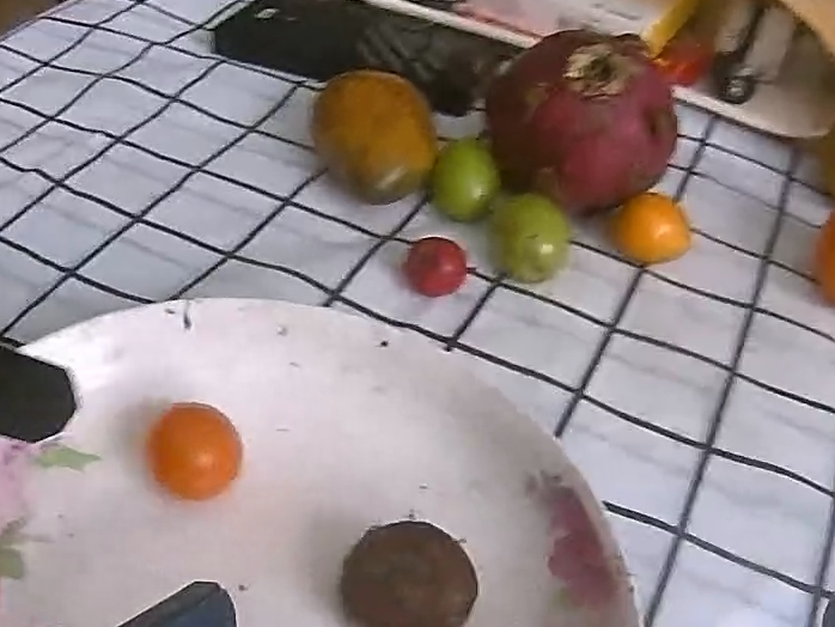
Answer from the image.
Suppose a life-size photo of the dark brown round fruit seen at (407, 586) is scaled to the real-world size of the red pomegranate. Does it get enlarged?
Yes

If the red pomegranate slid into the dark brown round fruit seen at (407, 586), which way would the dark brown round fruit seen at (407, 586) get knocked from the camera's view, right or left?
Left

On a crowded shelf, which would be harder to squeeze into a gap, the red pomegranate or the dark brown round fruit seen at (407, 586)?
The red pomegranate

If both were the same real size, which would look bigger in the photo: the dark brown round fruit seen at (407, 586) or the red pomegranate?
The dark brown round fruit

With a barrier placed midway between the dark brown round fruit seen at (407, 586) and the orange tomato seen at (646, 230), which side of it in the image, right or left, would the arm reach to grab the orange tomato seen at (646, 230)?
Right

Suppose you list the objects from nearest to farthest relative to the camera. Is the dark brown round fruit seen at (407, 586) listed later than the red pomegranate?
No

